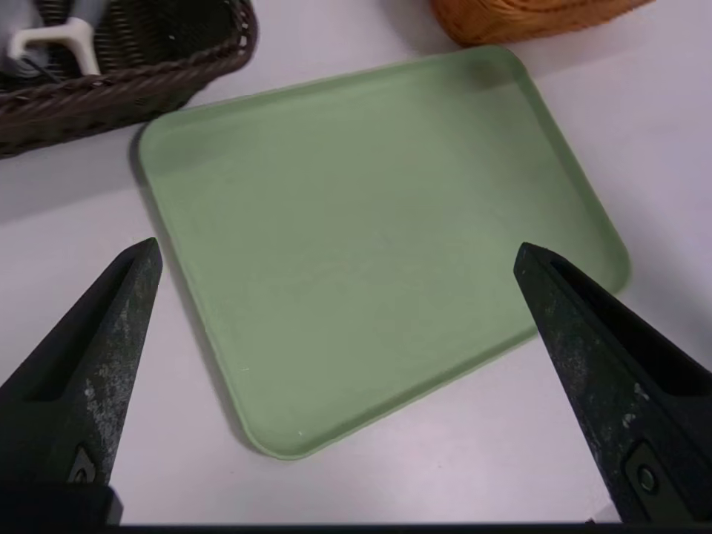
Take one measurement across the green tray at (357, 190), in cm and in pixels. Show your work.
Real size ~ 27.0 cm
Edges: (305, 85), (454, 377)
Size in the image = sqrt((454 - 305)**2 + (377 - 85)**2) = 328 px
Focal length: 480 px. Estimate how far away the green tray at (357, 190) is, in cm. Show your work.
Distance = focal length * real size / size in the image = 480 * 27.0 / 328 = 39.5 cm
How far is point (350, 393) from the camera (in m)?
0.348
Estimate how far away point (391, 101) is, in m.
0.434
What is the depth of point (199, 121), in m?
0.379
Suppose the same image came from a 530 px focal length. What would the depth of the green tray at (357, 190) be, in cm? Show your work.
Distance = focal length * real size / size in the image = 530 * 27.0 / 328 = 43.6 cm
